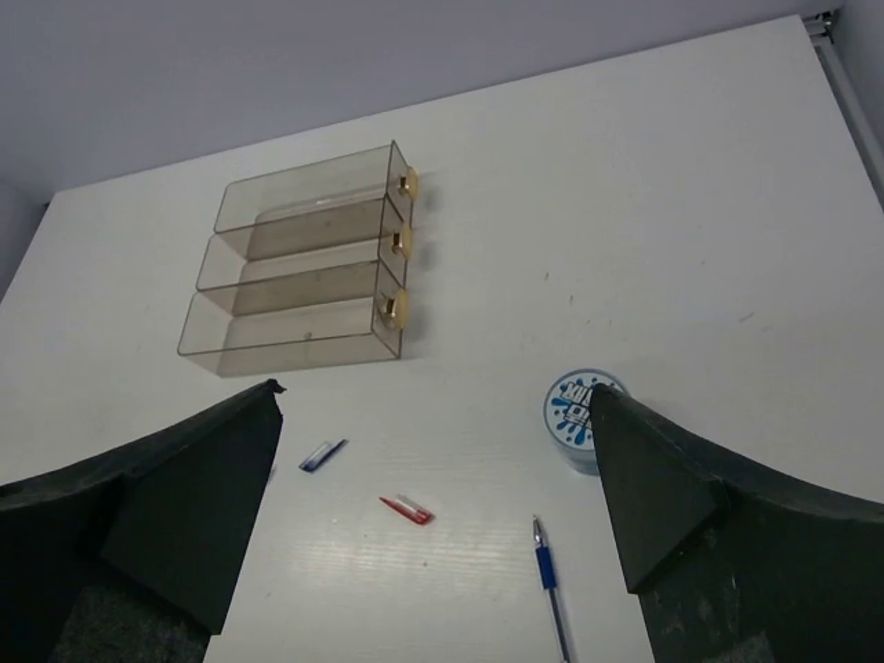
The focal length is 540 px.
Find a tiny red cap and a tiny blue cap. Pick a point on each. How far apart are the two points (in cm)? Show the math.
Tiny red cap: pixel (408, 510), depth ≈ 46.7 cm
Tiny blue cap: pixel (322, 455), depth ≈ 51.7 cm
Gap across the image ≈ 9.3 cm
Depth gap = 51.7 - 46.7 = 5.0 cm
Distance = √(gap across the image² + depth gap²) = √(9.3² + 5.0²) = 10.6 cm
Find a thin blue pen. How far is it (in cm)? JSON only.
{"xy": [549, 573], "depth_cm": 40.8}
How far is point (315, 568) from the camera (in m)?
0.470
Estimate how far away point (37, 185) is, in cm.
88.7
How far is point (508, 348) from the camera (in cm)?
51.0
